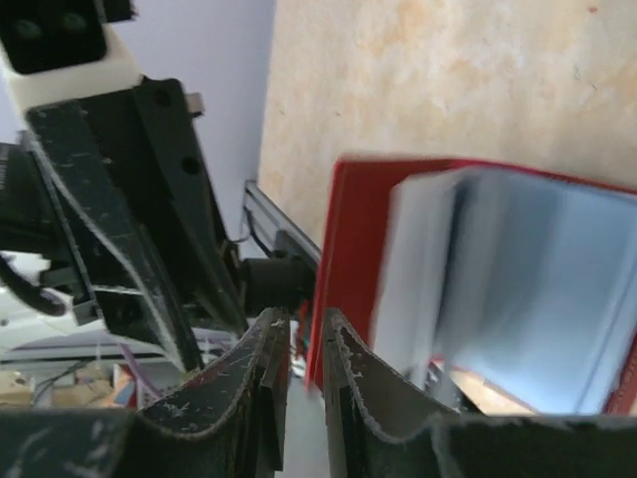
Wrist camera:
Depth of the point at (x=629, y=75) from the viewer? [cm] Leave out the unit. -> 19.0
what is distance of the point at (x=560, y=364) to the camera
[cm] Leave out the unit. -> 20.5
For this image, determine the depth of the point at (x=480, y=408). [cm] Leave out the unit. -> 26.6
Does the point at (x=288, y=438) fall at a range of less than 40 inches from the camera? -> yes
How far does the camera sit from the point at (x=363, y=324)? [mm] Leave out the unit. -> 260
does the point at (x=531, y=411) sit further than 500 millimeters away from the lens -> no
